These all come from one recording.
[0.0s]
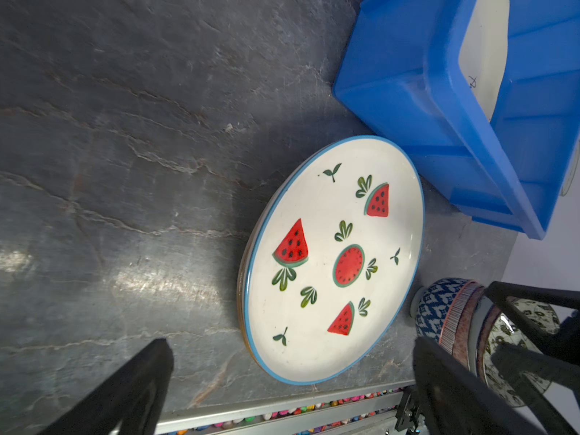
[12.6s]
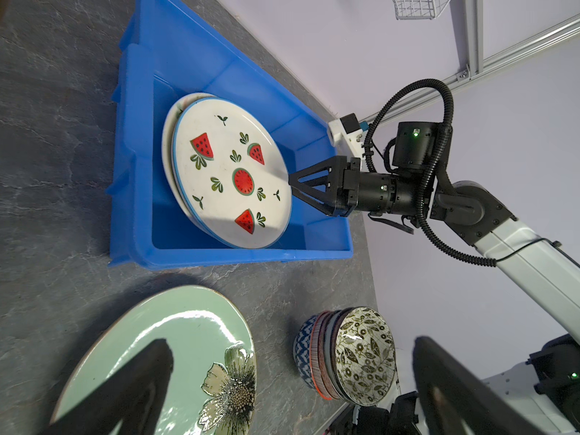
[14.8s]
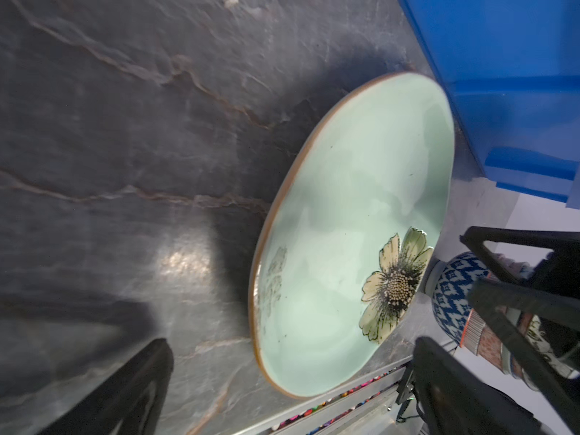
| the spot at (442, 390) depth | 79 mm |
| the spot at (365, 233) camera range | 172 mm |
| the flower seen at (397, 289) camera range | 219 mm |
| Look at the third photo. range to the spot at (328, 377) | 166 mm |
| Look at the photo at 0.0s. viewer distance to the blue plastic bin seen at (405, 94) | 162 mm |
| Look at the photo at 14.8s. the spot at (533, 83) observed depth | 152 mm |
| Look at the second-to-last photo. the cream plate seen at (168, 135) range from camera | 273 mm |
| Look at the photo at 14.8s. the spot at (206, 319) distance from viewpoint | 119 mm |
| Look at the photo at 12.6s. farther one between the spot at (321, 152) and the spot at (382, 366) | the spot at (321, 152) |
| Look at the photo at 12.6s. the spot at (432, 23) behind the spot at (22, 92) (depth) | 373 mm |
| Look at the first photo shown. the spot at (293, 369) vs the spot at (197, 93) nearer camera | the spot at (197, 93) |
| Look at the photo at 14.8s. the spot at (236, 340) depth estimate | 137 mm |
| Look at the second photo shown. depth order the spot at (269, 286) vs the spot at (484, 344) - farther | the spot at (484, 344) |
